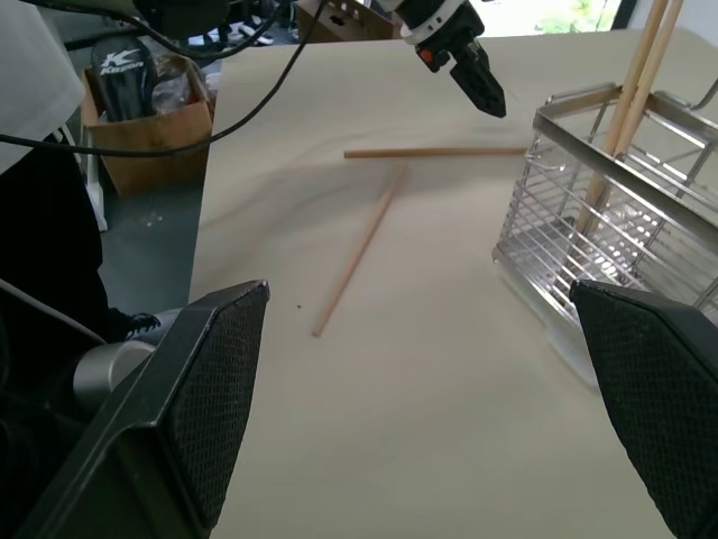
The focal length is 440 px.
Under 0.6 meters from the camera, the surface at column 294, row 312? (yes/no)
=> Yes.
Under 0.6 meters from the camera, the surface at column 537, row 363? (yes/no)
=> Yes.
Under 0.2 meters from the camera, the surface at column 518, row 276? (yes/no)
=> No.
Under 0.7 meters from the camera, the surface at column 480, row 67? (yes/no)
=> Yes.
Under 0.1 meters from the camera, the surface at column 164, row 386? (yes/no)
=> Yes.
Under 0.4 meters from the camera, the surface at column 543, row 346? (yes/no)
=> Yes.
